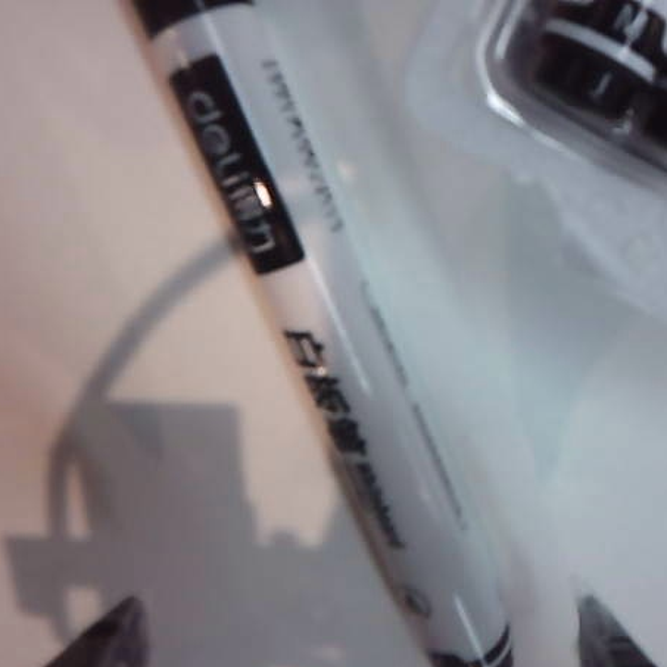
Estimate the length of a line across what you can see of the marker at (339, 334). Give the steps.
True size ≈ 1.4 cm
Edge pixels: (292, 354), (378, 318)
Size in pixels = √((378 - 292)² + (354 - 318)²) = 93 px
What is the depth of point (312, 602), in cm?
12.7
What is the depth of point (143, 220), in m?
0.106
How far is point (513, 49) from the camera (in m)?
0.091
